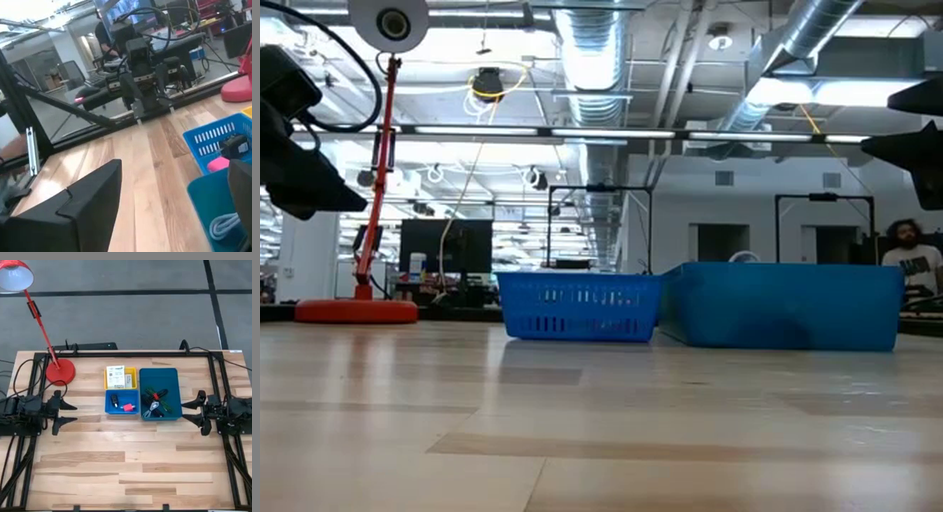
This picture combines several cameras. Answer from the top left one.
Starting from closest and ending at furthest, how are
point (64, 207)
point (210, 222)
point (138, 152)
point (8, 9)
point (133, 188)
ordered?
point (64, 207) → point (210, 222) → point (133, 188) → point (138, 152) → point (8, 9)

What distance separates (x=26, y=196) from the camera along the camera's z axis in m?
0.592

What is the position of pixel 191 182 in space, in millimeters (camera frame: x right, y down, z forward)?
(77, 67, 277)

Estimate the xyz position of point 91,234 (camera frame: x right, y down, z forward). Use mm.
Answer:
(-10, 31, 70)

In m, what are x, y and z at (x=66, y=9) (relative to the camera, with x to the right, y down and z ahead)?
(-0.862, -1.729, 3.702)

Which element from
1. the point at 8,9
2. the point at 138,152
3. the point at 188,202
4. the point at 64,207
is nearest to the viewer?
the point at 64,207

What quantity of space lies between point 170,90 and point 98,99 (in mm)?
404

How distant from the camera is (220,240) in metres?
0.270

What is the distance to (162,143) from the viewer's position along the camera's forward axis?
0.567m

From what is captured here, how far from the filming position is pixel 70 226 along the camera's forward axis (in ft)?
0.189

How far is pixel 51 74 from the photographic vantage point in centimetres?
379.9

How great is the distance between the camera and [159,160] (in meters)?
0.500

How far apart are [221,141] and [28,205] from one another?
42.4 centimetres

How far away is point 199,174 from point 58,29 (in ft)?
12.794

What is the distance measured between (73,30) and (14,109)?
3.355 m

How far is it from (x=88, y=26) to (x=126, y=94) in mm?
3568

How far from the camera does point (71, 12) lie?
3.721m

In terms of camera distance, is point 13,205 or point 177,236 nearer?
point 177,236

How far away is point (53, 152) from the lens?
805 millimetres

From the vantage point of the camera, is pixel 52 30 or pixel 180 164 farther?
pixel 52 30

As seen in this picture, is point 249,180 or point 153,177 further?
point 153,177

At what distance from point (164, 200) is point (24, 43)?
3907 mm

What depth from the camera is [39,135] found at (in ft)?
2.576
